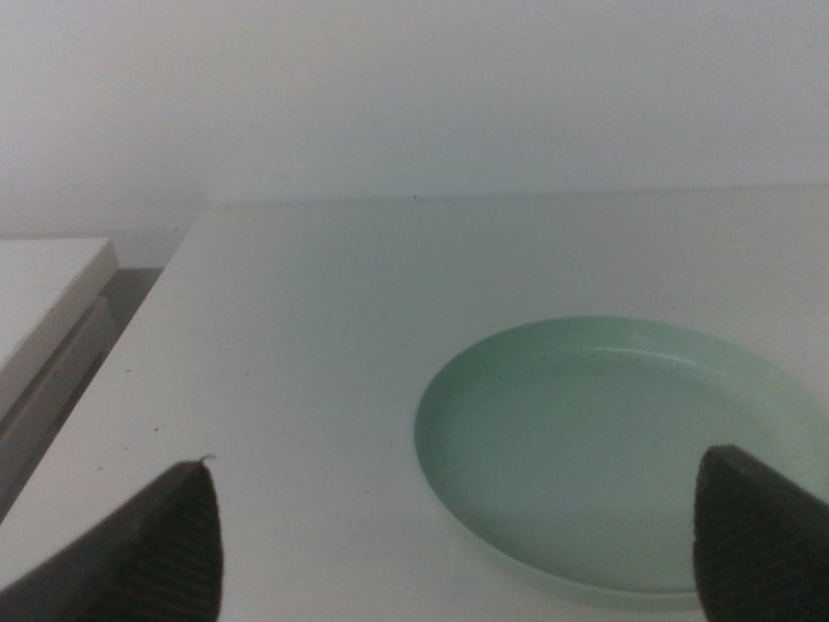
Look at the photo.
Is the mint green bowl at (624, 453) still farther away than 10 cm along the line the tool tip is pointing? -> Yes
sideways move needed to align with the mint green bowl, in centimetres? Positive means left. -> -8.7
